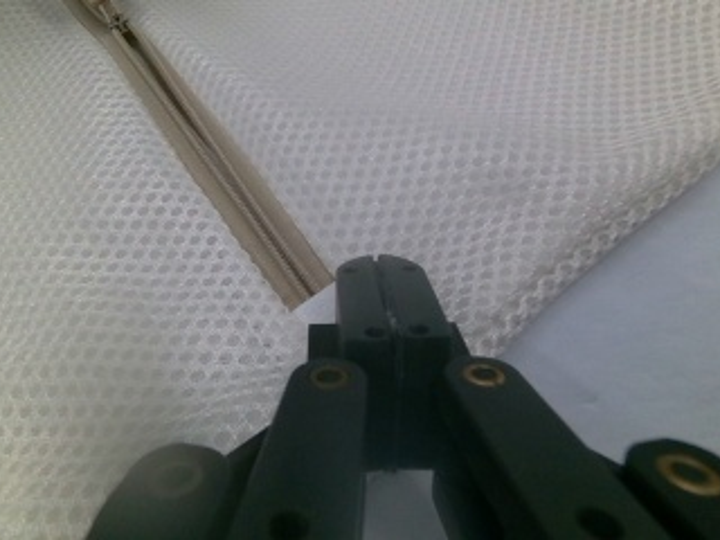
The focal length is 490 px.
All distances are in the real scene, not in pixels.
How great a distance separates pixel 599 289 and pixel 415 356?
0.081 meters

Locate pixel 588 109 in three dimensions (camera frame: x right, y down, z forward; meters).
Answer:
(0.067, -0.048, 0.148)

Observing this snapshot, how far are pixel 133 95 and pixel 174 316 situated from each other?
10.0 cm

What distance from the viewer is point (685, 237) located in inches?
5.46

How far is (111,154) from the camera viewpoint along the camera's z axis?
13.6cm

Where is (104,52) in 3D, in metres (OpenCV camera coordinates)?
(-0.096, -0.082, 0.177)

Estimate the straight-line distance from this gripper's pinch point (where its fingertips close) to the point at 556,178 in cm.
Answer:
5.1

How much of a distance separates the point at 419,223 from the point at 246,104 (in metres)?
0.077

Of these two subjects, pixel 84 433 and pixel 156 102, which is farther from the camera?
pixel 156 102

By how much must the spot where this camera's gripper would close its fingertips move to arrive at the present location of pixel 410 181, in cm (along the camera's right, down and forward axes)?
(1.0, -3.0, 0.8)

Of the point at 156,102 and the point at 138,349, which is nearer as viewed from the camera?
the point at 138,349

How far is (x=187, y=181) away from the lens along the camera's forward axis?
12.8cm

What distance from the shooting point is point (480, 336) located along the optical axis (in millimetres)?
96

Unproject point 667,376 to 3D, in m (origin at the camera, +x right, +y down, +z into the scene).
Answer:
(0.073, 0.026, 0.121)

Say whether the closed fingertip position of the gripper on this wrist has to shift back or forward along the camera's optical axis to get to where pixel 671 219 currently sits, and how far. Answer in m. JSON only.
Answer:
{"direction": "forward", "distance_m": 0.029}

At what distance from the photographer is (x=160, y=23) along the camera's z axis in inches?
7.43

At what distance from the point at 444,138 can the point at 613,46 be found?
8.4 cm

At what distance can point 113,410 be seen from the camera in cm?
8.9

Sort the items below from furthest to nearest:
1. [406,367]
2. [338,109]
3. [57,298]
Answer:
[338,109]
[57,298]
[406,367]

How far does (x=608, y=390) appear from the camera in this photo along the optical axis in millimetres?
120

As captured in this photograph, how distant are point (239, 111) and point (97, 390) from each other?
0.316ft

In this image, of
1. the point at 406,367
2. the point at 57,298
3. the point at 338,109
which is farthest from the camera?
the point at 338,109

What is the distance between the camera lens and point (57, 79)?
166 mm

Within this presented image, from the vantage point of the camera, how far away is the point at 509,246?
104 millimetres

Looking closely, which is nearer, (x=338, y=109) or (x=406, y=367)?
(x=406, y=367)

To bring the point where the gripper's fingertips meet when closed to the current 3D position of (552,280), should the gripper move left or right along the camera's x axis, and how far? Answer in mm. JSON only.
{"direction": "right", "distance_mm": 37}
